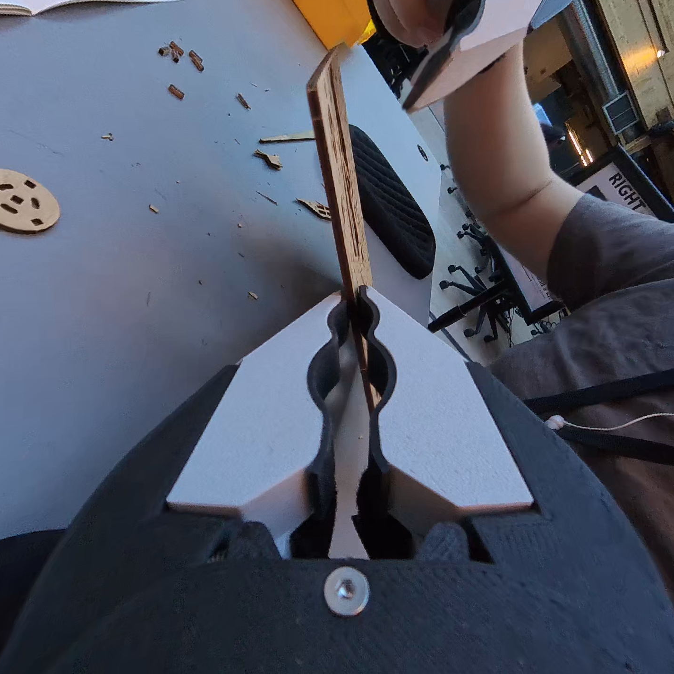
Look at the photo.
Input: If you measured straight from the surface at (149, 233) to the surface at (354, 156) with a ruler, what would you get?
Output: Straight-line distance, the surface at (149, 233) to the surface at (354, 156): 264 mm.
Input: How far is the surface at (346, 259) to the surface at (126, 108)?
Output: Measured in 3D, the distance from the surface at (346, 259) to the surface at (126, 108) is 175 mm.
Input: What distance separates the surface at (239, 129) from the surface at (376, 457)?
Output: The direct distance between the surface at (239, 129) and the surface at (376, 457) works out to 281 mm.
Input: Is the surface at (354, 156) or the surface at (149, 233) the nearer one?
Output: The nearer to the camera, of the surface at (354, 156) and the surface at (149, 233), is the surface at (149, 233).
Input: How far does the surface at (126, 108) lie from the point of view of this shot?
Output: Measured from the camera, the surface at (126, 108) is 208 mm away.
